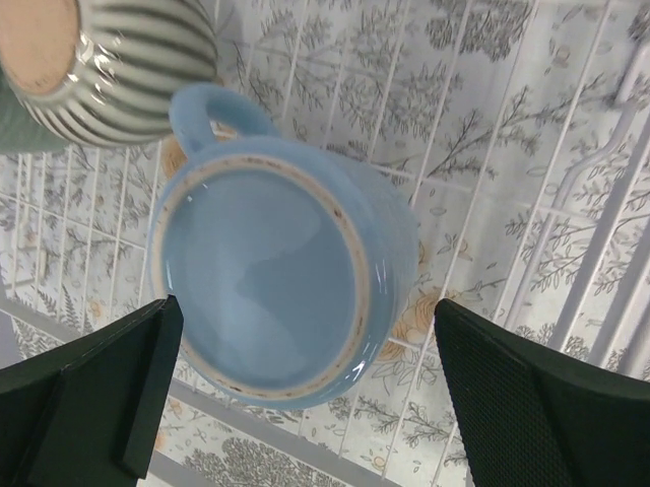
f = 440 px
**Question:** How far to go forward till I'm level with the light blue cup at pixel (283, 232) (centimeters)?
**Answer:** 1.6 centimeters

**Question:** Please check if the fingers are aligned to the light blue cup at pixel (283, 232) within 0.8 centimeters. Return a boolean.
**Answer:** false

